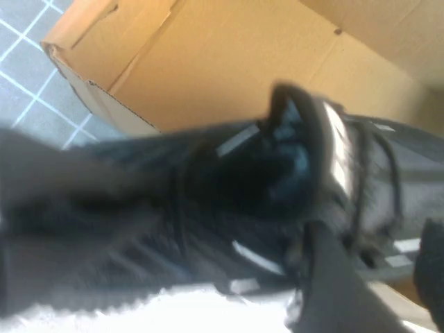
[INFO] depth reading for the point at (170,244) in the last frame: 149 mm
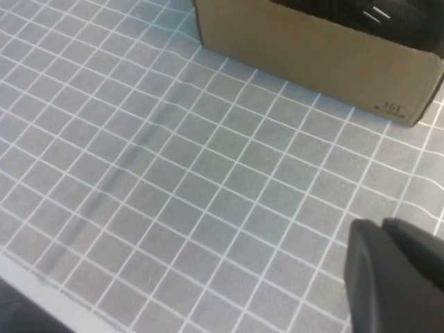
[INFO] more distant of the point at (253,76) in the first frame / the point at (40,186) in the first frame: the point at (253,76) in the first frame
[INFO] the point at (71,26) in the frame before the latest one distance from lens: 261 mm
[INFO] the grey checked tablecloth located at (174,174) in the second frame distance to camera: 531 mm
